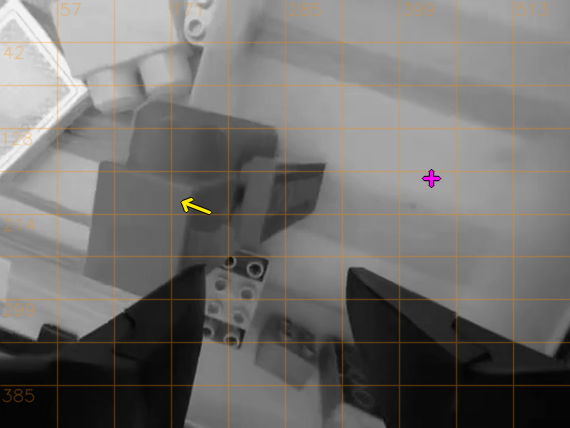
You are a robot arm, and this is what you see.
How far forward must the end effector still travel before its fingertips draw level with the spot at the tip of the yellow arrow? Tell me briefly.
Looks like 0.006 m.
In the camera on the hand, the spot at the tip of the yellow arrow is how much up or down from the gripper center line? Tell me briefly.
I'd say 0.021 m up.
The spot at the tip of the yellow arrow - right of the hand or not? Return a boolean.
False
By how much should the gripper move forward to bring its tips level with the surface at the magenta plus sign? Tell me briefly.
Looks like 0.120 m.
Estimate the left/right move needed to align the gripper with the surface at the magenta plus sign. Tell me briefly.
Best guess: 0.099 m right.
